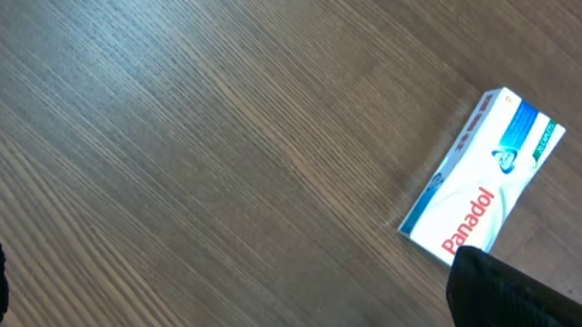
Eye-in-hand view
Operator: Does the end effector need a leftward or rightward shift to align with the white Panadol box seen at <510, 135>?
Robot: right
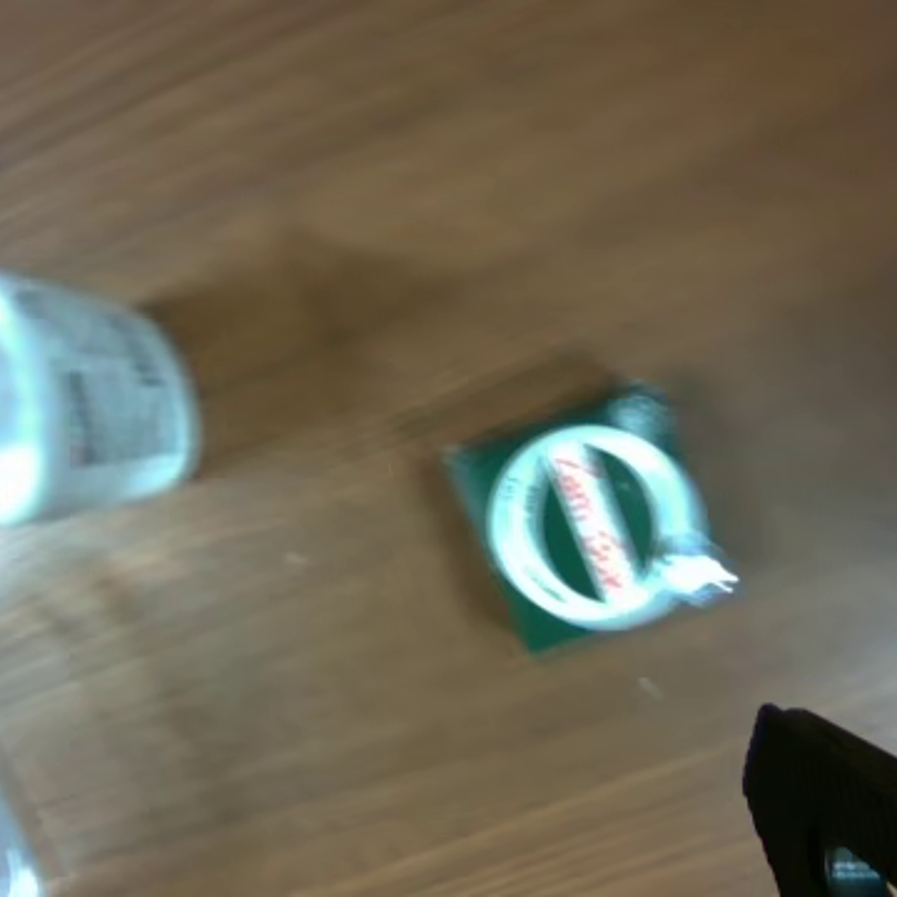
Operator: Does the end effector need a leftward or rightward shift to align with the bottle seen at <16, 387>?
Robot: left
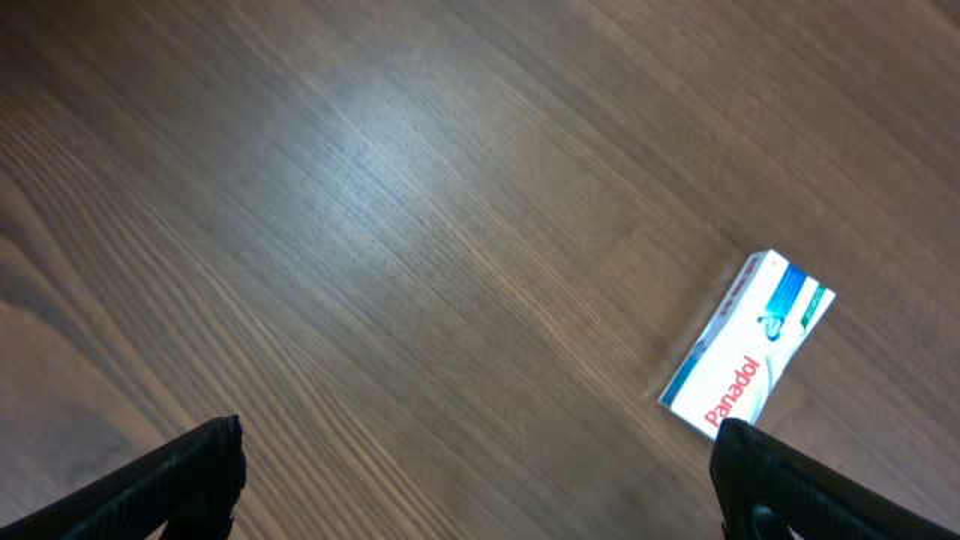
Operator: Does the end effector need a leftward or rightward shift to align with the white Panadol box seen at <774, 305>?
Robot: right
